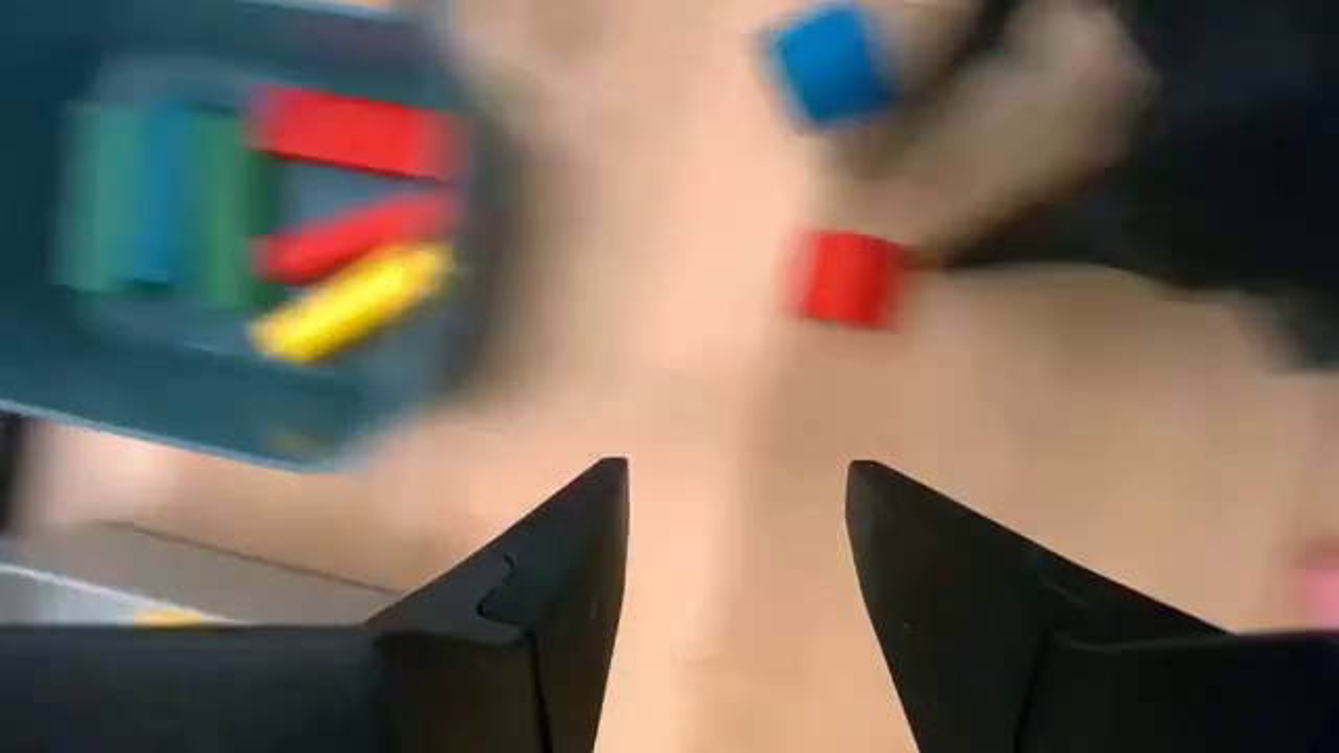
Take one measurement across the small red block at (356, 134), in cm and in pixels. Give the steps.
Real size ≈ 2.5 cm
Endpoints: (351, 165), (362, 99)
Size in the image = √((362 − 351)² + (165 − 99)²) = 67 px
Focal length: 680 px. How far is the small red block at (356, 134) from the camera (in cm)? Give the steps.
Depth = focal length × real size / size in the image = 680 × 2.5 / 67 = 25.4 cm
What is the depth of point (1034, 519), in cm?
24.1
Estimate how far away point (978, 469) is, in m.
0.243
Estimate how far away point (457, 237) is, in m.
0.212
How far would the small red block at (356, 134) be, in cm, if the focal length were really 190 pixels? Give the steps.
Depth = focal length × real size / size in the image = 190 × 2.5 / 67 = 7.1 cm
